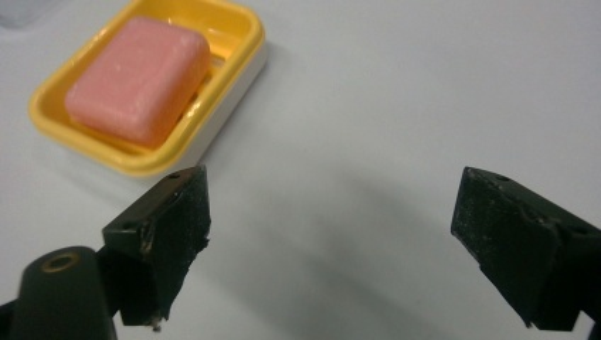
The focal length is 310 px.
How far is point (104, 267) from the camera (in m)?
0.065
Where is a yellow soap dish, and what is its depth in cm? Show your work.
Position in the image: (228, 24)
Endpoints: (104, 29), (213, 138)
Span in the image = √((213 − 104)² + (138 − 29)²) = 154 px
Real span ≈ 10.0 cm
Distance = focal length × real span / span in the image = 310 × 10.0 / 154 = 20.1 cm
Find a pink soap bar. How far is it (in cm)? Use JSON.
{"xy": [131, 95], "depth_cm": 16.5}
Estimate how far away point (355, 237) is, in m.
0.177
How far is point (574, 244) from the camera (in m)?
0.061
